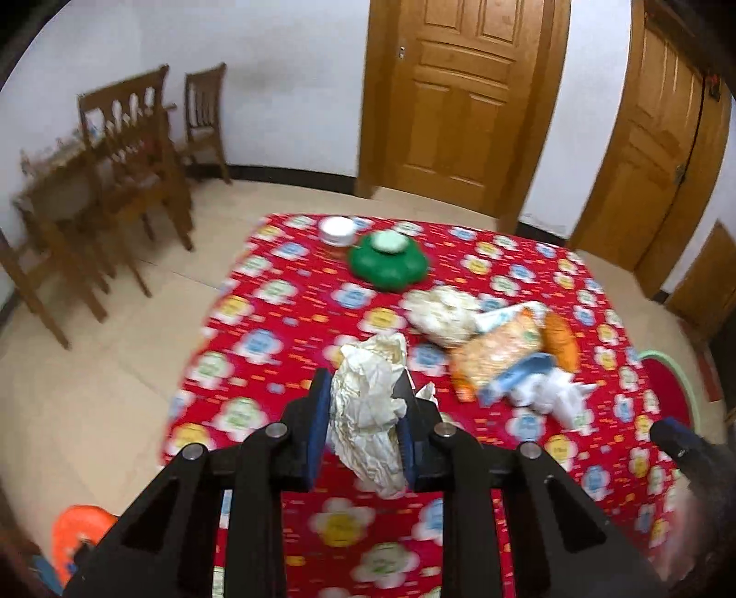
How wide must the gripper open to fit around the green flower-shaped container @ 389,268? Looks like 2.5 inches.
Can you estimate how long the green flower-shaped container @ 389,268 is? 3.6 inches end to end.
